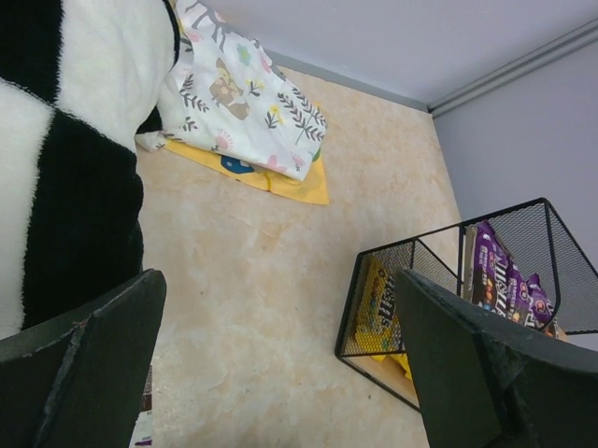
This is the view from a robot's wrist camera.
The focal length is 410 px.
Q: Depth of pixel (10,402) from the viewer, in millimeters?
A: I'd estimate 60 millimetres.
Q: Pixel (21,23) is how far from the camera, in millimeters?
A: I'd estimate 172 millimetres.
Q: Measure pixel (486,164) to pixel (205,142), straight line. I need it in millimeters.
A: 697 millimetres
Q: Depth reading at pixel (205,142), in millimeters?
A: That's 424 millimetres.
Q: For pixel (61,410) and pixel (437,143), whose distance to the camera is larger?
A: Pixel (437,143) is farther.
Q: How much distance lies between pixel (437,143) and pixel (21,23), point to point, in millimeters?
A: Straight line: 850 millimetres.
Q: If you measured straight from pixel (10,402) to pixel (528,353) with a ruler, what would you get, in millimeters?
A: Around 89 millimetres.
